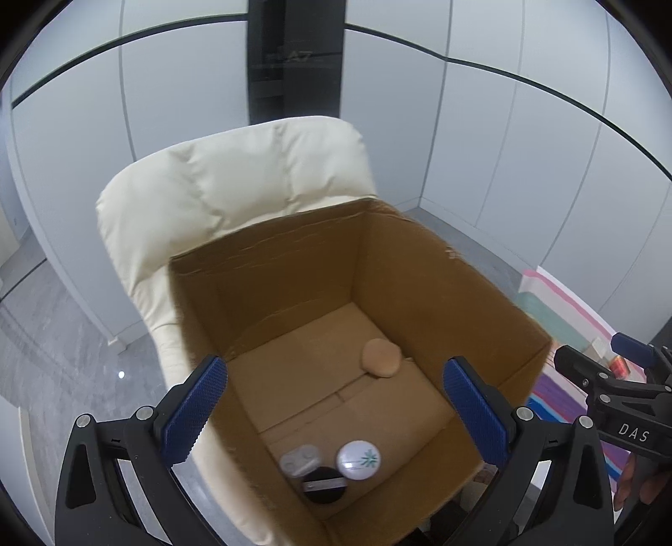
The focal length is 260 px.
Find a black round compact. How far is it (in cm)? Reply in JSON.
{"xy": [324, 487], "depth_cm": 24.8}
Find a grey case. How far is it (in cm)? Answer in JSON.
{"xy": [300, 460], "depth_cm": 27.2}
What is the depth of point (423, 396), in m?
0.357
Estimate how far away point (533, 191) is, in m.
0.969
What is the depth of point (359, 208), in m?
0.341
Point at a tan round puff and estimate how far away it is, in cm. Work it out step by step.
Location: (380, 358)
Endpoints: (362, 349), (401, 367)
Size in the image = sqrt((401 - 362)**2 + (367 - 349)**2) = 43 px
Real size ~ 6.6 cm
Depth = focal length * real size / size in the image = 260 * 6.6 / 43 = 39.9 cm
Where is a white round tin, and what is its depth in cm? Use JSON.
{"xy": [359, 459], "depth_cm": 27.5}
